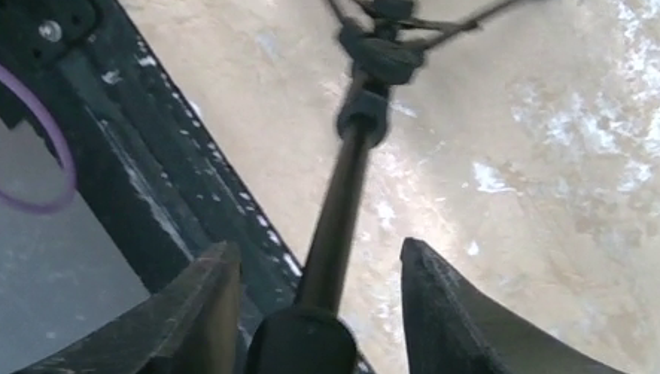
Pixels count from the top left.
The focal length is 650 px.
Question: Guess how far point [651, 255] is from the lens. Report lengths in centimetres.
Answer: 38.9 centimetres

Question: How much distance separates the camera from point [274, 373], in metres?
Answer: 0.112 metres

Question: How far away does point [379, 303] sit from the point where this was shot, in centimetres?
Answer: 44.4 centimetres

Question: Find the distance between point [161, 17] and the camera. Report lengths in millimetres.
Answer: 418 millimetres

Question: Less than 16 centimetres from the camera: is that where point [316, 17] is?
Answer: No

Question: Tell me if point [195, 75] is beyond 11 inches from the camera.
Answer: Yes

